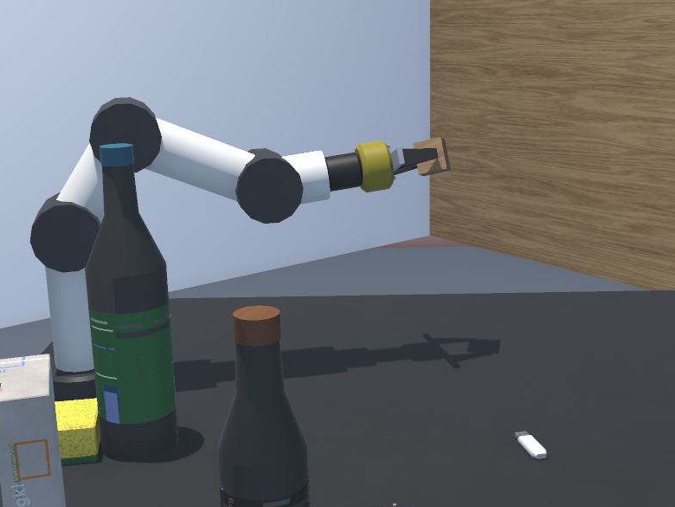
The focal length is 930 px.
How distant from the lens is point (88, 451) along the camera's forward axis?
0.894m

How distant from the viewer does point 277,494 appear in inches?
23.41

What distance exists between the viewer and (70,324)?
1.020 meters

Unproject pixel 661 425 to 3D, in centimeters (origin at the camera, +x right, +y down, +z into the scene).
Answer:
(33.1, 17.6, 94.8)

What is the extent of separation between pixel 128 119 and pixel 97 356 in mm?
253

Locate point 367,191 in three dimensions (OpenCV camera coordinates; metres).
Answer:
(0.035, -0.072, 1.076)

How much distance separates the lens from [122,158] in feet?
2.784

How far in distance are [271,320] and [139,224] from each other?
327 millimetres

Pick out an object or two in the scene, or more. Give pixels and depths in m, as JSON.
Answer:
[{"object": "block", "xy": [434, 163], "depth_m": 1.078}, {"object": "bottle", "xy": [261, 425], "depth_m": 0.590}, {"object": "USB stick", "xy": [530, 445], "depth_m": 0.897}]

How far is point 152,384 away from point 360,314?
0.485 meters

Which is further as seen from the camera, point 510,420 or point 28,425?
point 510,420

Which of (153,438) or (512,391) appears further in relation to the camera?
(512,391)

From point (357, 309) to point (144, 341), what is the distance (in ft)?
1.686

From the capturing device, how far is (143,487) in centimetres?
84.8

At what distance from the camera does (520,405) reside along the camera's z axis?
100.6 centimetres

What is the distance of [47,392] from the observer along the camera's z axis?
64.0 centimetres

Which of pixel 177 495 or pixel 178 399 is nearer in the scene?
pixel 177 495

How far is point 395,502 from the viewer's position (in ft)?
2.667
